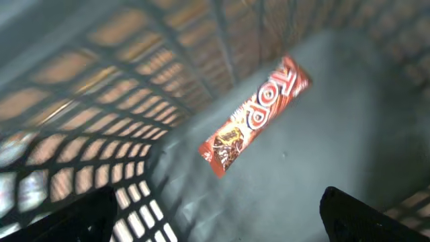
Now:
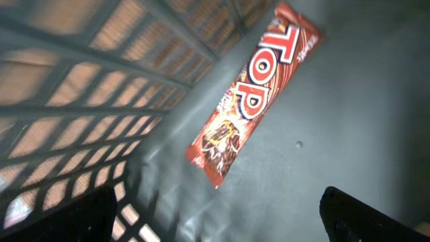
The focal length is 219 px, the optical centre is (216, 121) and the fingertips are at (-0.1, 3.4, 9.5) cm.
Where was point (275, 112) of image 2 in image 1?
[272, 128]
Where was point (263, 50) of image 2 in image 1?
[270, 83]
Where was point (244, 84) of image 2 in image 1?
[253, 104]
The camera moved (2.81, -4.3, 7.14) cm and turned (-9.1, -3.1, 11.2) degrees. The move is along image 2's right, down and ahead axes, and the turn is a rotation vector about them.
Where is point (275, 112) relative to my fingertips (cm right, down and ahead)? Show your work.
Match in image 1: (272, 128)
Lens distortion: small
Corrected for the turn = (272, 128) rotated by (9.1, 3.1, -11.2) degrees = (282, 81)
Disparity in y = 81 - 112 = -31 px
Pixels from centre = 81 - 121 = -40 px
Depth = (focal length * move down - pixels from centre * move ahead) / disparity = (219 * (-4.3) - (-40) * 7.14) / (-31) = (-941.7 - (-285.6)) / (-31) = -656.1 / (-31) = 21.2 cm
Right of the camera = (x - centre x) * depth / focal length = (275 - 216) * 21.2 / 219 = 5.7 cm
Down from the camera = (y - centre y) * depth / focal length = (112 - 121) * 21.2 / 219 = -0.9 cm
Offset = (right, down, depth) - fingertips = (5.7, -0.9, 21.2) - (-0.1, 3.4, 9.5) = (5.8, -4.3, 11.7) cm
Between the fingers? no
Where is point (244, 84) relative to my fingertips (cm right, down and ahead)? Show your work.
Match in image 1: (253, 104)
Lens distortion: small
Corrected for the turn = (253, 104) rotated by (9.1, 3.1, -11.2) degrees = (259, 60)
Disparity in y = 60 - 84 = -24 px
Pixels from centre = 60 - 121 = -61 px
Depth = (focal length * move down - pixels from centre * move ahead) / disparity = (219 * (-4.3) - (-61) * 7.14) / (-24) = (-941.7 - (-435.54)) / (-24) = -506.16 / (-24) = 21.1 cm
Right of the camera = (x - centre x) * depth / focal length = (244 - 216) * 21.1 / 219 = 2.7 cm
Down from the camera = (y - centre y) * depth / focal length = (84 - 121) * 21.1 / 219 = -3.6 cm
Offset = (right, down, depth) - fingertips = (2.7, -3.6, 21.1) - (-0.1, 3.4, 9.5) = (2.8, -7.0, 11.6) cm
Between the fingers? no
